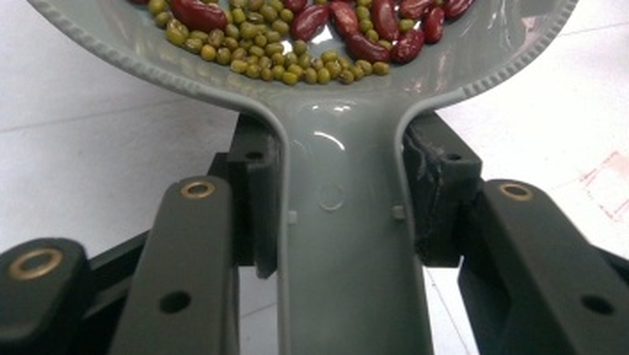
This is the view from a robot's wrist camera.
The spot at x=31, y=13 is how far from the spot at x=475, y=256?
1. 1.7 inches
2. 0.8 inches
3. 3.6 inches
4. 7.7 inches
4.
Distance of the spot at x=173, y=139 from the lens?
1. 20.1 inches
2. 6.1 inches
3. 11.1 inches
2.
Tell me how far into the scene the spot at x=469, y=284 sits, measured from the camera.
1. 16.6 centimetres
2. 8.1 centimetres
2.
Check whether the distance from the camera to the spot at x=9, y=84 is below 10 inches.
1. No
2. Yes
2.
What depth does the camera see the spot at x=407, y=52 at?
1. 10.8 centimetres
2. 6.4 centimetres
1.
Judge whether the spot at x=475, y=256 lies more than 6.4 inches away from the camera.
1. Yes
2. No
2.
